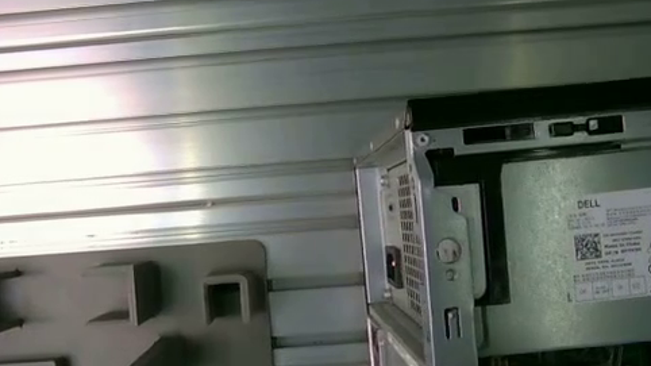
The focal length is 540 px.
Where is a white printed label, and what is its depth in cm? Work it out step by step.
Location: (642, 243)
Edges: (637, 189), (647, 295)
Apparent span = sqrt((647 - 637)^2 + (295 - 189)^2) = 106 px
Actual span ≈ 4.2 cm
Distance = focal length * actual span / apparent span = 540 * 4.2 / 106 = 21.4 cm
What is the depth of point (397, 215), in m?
0.309
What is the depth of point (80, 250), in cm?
37.4
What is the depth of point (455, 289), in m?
0.196
